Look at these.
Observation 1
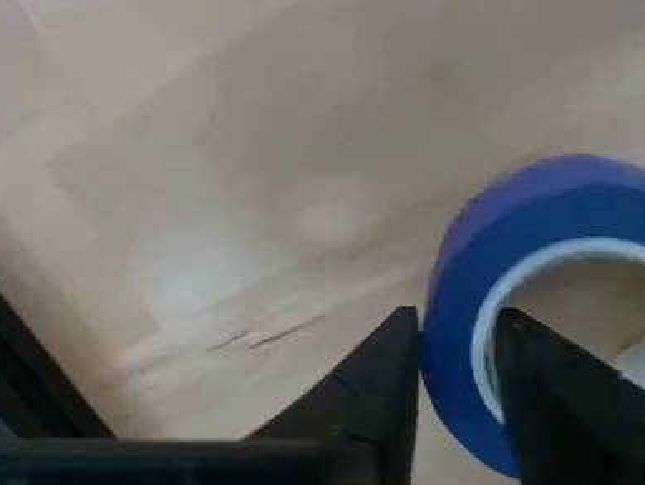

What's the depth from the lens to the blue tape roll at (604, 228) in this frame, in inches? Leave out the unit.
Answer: 3.2
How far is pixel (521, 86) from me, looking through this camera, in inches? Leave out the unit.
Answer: 3.9
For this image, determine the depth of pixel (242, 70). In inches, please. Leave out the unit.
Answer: 4.4
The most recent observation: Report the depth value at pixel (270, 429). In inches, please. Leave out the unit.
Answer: 2.5
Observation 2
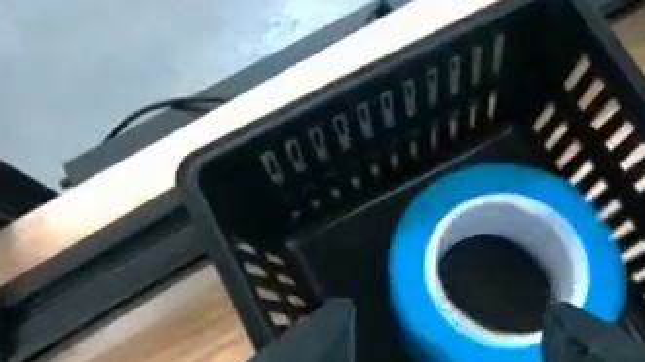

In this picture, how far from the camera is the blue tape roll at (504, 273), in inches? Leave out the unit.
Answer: 7.4
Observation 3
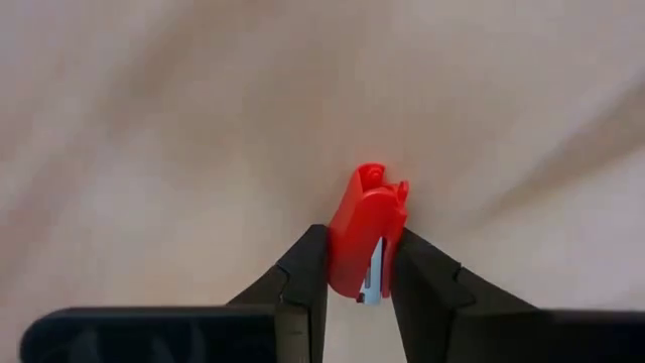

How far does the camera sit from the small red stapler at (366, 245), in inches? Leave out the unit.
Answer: 3.6
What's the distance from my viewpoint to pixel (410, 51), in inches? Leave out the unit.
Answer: 3.7
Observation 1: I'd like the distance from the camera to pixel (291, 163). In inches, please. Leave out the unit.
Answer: 4.6
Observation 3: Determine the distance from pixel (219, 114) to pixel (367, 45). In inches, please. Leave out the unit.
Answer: 2.0
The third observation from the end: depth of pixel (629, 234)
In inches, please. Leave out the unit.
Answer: 3.1
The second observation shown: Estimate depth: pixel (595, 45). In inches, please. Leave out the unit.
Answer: 6.1
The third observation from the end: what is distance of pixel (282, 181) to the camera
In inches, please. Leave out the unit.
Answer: 4.6
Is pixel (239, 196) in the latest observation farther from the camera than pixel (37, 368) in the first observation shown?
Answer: No
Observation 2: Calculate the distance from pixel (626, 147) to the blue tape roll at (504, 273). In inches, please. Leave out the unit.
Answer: 2.1
